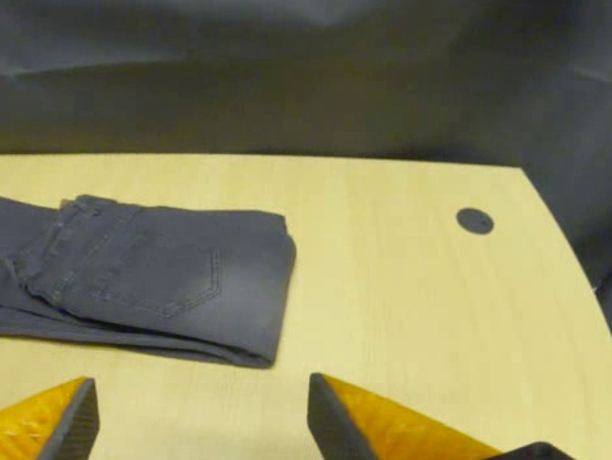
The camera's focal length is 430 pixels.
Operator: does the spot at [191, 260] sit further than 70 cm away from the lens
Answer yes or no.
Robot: no
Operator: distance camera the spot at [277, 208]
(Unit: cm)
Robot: 52.7 cm
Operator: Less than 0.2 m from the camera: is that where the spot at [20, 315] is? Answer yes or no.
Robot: no
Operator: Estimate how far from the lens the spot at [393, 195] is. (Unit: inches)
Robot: 22.0 in
